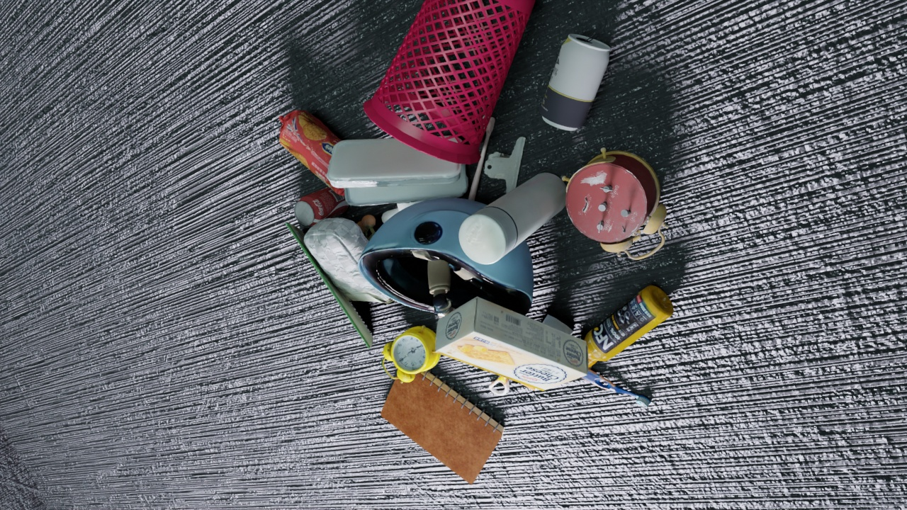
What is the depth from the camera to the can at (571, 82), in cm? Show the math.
Opposite edges: (590, 37), (558, 128)
Real size across the view: about 12.9 cm
Apparent size = sqrt((590 - 558)^2 + (128 - 37)^2) = 96 px
Focal length: about 650 px
Distance = focal length * real size / apparent size = 650 * 12.9 / 96 = 87.3 cm
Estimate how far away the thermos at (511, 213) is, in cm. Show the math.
Opposite edges: (465, 253), (561, 178)
Real size across the view: about 16.5 cm
Apparent size = sqrt((561 - 465)^2 + (253 - 178)^2) = 122 px
Distance = focal length * real size / apparent size = 650 * 16.5 / 122 = 87.9 cm
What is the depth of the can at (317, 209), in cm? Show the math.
Opposite edges: (295, 218), (343, 198)
Real size across the view: about 9.1 cm
Apparent size = sqrt((343 - 295)^2 + (218 - 198)^2) = 52 px
Distance = focal length * real size / apparent size = 650 * 9.1 / 52 = 113.8 cm
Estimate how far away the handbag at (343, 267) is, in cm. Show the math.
Opposite edges: (322, 219), (377, 302)
Real size across the view: about 17.0 cm
Apparent size = sqrt((377 - 322)^2 + (302 - 219)^2) = 100 px
Distance = focal length * real size / apparent size = 650 * 17.0 / 100 = 110.5 cm
